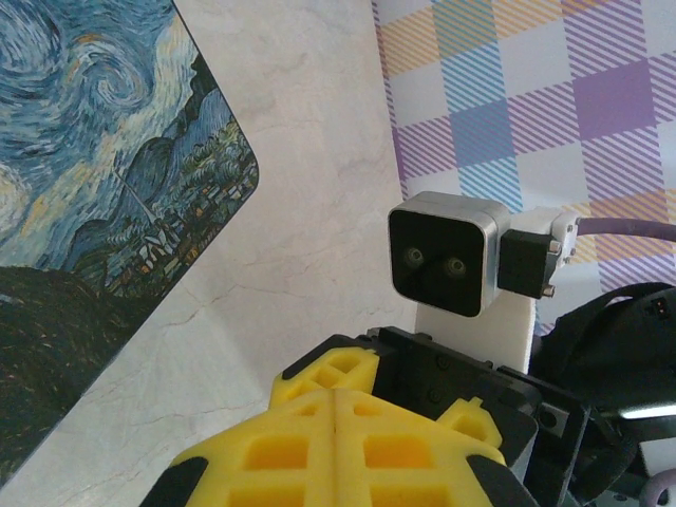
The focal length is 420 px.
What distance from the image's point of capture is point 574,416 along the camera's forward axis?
0.497 ft

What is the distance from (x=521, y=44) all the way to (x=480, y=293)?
59.8 cm

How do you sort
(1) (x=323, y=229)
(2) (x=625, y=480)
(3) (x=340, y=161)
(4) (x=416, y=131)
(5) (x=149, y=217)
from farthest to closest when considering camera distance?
(4) (x=416, y=131)
(3) (x=340, y=161)
(1) (x=323, y=229)
(2) (x=625, y=480)
(5) (x=149, y=217)

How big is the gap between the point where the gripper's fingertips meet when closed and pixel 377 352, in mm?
84

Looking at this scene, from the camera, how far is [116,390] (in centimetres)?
20.9

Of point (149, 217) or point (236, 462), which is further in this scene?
point (149, 217)

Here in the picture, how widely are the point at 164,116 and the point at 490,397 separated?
161 mm

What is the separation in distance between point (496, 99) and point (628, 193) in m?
0.229

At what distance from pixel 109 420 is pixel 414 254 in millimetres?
170

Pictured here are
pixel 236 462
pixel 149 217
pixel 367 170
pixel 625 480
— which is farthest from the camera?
pixel 367 170

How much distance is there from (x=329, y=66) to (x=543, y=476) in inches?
17.62

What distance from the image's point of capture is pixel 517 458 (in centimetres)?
12.2

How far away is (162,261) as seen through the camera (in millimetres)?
154

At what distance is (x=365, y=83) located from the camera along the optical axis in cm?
57.2

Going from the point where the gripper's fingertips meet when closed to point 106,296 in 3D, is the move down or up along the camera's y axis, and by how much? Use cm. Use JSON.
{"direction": "up", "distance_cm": 2.2}

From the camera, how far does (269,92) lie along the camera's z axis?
362mm

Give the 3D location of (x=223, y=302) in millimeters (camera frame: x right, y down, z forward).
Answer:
(-74, 33, 283)

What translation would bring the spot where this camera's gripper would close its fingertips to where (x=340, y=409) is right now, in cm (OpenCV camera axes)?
(0.1, -0.6, -1.5)

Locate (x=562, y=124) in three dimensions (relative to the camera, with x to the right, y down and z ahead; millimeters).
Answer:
(333, -189, 595)

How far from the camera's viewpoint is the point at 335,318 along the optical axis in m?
0.415

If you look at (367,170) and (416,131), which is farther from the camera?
(416,131)

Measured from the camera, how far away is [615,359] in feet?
0.637

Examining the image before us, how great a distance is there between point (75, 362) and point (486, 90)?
2.188 ft

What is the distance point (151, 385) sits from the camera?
8.92 inches

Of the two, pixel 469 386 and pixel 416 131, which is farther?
pixel 416 131

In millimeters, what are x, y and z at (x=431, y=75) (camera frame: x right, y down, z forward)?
(162, -292, 671)

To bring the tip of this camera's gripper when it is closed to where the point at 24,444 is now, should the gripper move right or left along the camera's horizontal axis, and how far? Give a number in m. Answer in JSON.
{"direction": "left", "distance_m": 0.082}
